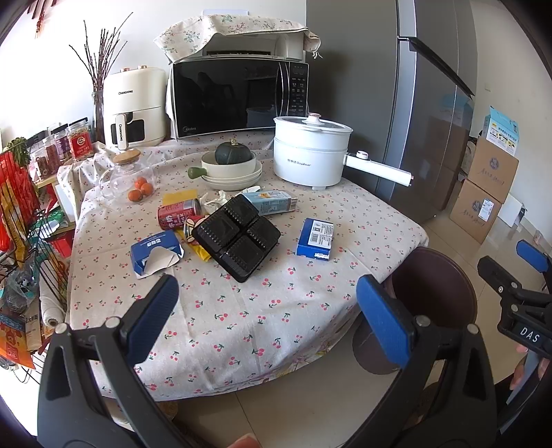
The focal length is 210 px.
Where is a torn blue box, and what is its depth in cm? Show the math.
Position in the image: (317, 234)
Opposite edges: (300, 236), (331, 242)
Apparent span = sqrt((331 - 300)**2 + (242 - 236)**2) = 32 px
Actual span ~ 5.6 cm
Depth = focal length * actual span / apparent span = 210 * 5.6 / 32 = 36.8 cm
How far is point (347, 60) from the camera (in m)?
0.607
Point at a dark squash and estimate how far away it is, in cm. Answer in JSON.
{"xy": [228, 153], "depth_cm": 52.8}
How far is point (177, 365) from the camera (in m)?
0.195
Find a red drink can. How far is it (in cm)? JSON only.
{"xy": [173, 215], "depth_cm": 38.5}
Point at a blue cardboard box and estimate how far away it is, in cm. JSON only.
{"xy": [159, 251], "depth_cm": 33.9}
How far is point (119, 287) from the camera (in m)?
0.281
